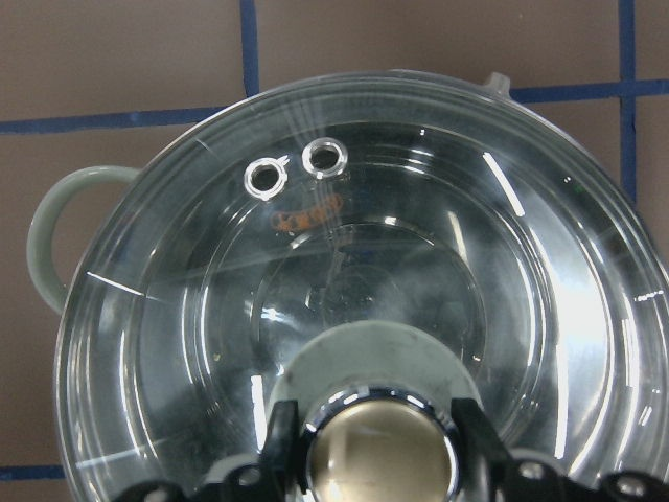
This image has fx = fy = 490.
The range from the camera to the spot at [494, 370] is 219 mm.
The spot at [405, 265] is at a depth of 217 mm.
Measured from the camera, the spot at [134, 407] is 201 mm away.
